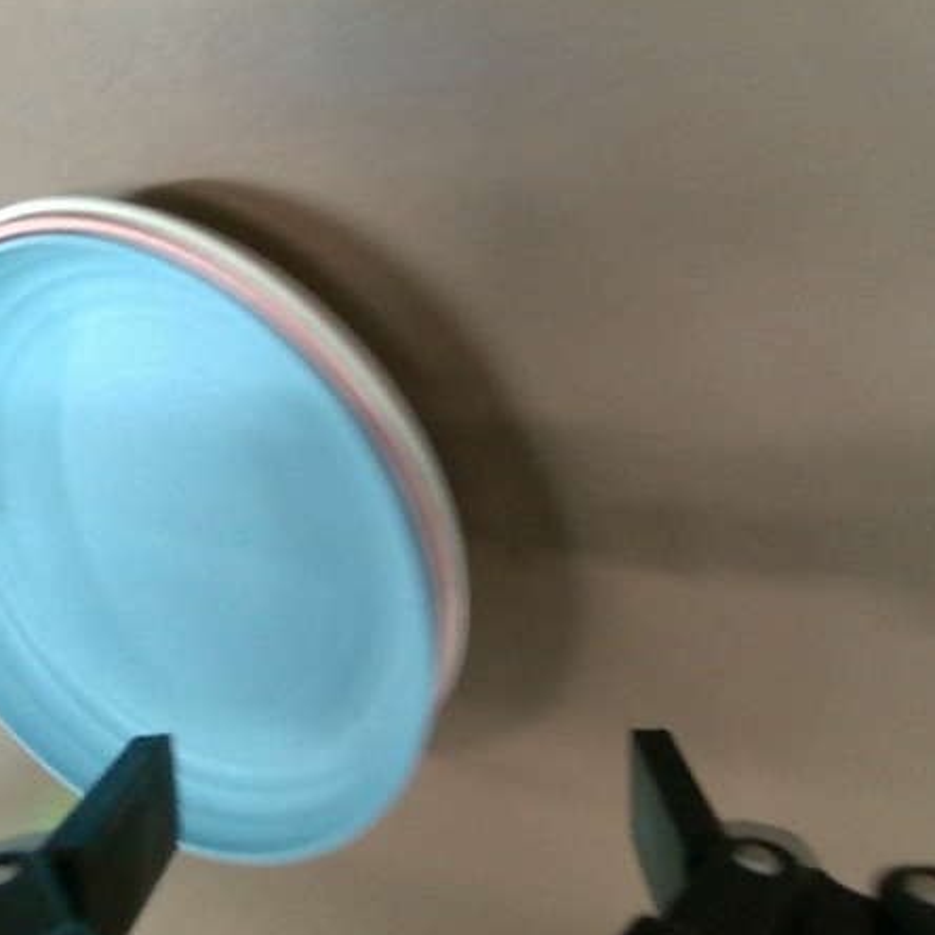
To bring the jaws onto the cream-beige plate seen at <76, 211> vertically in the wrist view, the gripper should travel 11.5 cm up.
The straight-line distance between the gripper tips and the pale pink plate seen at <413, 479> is 6.7 cm.
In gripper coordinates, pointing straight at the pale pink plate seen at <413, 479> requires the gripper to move up.
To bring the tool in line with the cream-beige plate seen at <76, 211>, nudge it left.
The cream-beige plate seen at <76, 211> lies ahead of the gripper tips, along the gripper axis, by 6.0 cm.
